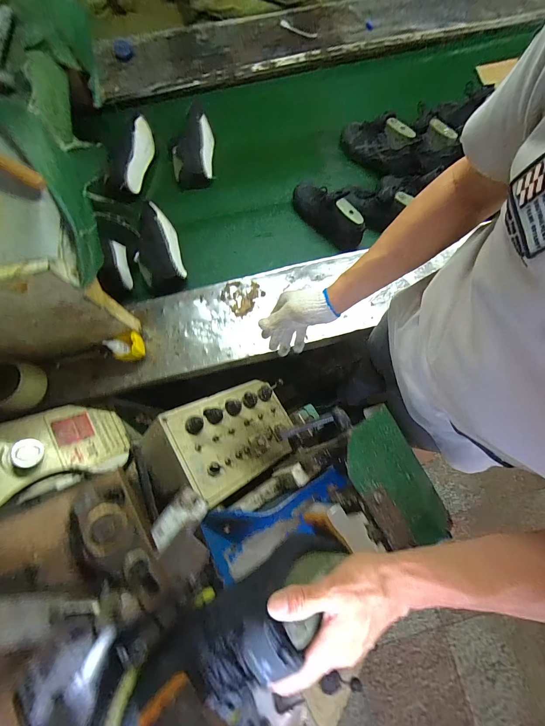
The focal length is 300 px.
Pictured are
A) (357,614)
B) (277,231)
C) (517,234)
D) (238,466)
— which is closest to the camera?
(517,234)

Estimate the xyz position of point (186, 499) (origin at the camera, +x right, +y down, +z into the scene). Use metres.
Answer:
(-0.122, 0.193, 0.426)

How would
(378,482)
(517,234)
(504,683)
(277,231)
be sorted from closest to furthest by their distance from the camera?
(517,234) < (378,482) < (277,231) < (504,683)

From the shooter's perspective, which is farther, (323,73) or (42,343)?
(323,73)

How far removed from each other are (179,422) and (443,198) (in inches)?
24.51

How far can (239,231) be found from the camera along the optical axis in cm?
94.3

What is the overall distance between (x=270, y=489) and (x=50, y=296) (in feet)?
1.834

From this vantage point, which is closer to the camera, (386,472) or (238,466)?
(386,472)

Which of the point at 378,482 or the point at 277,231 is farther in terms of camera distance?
the point at 277,231

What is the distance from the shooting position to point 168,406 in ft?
3.929

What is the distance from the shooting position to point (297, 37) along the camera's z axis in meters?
1.022

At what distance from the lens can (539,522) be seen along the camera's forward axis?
1256mm

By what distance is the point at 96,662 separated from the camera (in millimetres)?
297

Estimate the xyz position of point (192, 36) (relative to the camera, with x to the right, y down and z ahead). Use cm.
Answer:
(-27.1, -111.1, 102.3)

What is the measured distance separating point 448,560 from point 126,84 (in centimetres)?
148.4

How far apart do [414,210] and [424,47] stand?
1155 millimetres

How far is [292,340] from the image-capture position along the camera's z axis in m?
0.604

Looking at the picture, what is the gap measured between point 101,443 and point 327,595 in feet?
2.299

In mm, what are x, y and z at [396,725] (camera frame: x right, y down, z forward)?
(483, 1410, 1170)

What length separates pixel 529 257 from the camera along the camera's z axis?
8.21 inches

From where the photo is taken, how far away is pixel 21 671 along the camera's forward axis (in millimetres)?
243

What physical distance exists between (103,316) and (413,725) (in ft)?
6.059

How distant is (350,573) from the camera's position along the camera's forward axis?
28.5 centimetres
